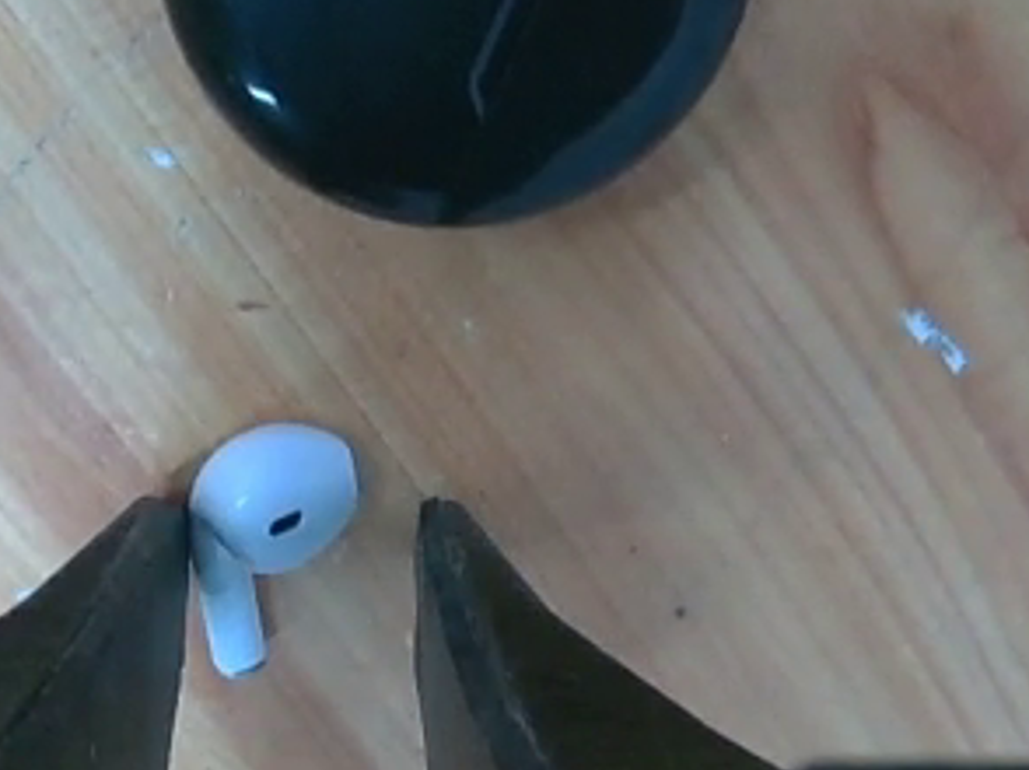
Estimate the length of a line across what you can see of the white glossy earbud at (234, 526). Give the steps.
True size ≈ 1.4 cm
Edge pixels: (191, 500), (298, 566)
Size in pixels = √((298 − 191)² + (566 − 500)²) = 126 px
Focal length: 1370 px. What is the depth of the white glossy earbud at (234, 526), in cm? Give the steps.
Depth = focal length × true size ÷ size in pixels = 1370 × 1.4 ÷ 126 = 15.2 cm
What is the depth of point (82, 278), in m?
0.14
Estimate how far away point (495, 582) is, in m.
0.12
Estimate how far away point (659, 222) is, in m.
0.14
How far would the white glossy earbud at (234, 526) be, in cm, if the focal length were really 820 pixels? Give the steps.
Depth = focal length × true size ÷ size in pixels = 820 × 1.4 ÷ 126 = 9.1 cm
